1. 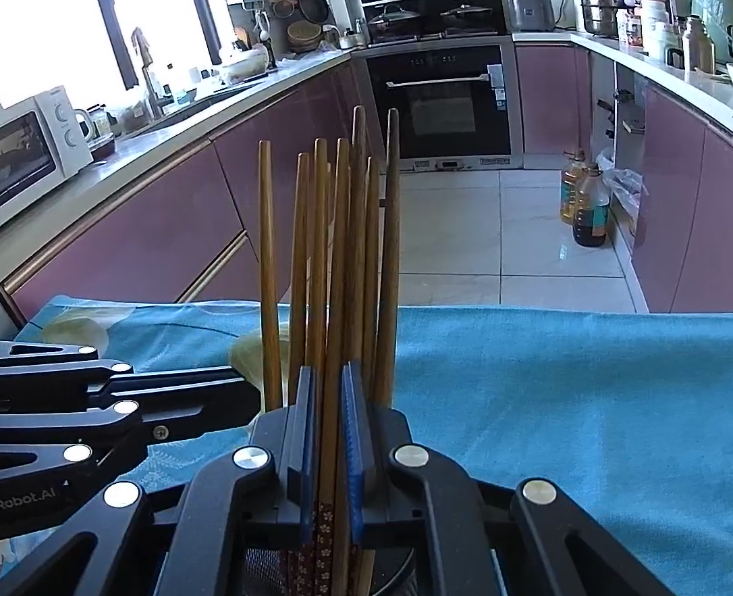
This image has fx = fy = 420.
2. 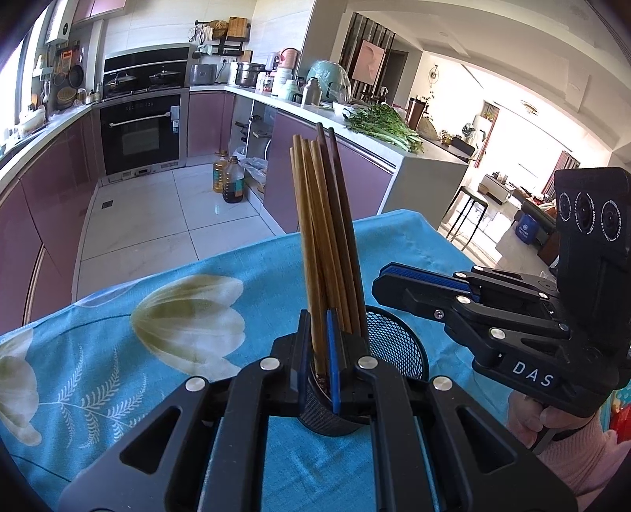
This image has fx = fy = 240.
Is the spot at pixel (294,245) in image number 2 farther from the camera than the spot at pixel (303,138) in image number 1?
No.
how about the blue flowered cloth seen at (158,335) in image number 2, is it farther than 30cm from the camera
No.
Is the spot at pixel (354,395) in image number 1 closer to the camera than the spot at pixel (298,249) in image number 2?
Yes.
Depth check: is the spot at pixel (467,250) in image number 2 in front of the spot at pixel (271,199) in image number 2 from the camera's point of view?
No.
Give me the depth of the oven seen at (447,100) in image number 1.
Around 208.2cm.
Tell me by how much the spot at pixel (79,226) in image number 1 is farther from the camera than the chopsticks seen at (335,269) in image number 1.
Around 52.9cm.
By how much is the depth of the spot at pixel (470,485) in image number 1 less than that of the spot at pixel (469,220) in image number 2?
277.4cm.
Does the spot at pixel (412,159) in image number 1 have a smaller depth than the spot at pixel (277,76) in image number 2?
No.
